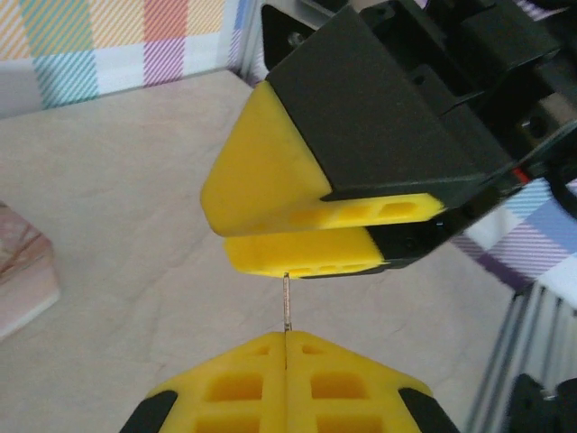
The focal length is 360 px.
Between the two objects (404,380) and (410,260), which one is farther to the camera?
(410,260)

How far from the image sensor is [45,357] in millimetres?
325

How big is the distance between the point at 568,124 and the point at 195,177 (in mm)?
493

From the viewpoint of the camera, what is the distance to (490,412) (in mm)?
425

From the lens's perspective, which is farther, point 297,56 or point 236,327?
point 236,327

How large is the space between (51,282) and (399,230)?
1.096 feet

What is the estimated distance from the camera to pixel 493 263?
2.151 feet

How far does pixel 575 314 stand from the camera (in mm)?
588

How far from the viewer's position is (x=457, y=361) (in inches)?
18.08

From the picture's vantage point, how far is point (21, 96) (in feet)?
1.639

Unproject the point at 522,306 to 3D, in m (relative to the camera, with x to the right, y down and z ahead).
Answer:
(0.389, 0.144, 0.571)

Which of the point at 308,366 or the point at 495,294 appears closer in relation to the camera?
the point at 308,366

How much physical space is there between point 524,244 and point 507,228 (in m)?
0.039

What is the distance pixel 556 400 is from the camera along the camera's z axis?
1.411 feet

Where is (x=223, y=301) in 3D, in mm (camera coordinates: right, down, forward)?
(-71, 99, 416)

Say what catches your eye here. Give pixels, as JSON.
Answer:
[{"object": "thin key", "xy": [287, 302]}]

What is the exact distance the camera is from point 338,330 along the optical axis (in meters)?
0.437

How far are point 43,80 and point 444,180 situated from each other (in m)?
0.610
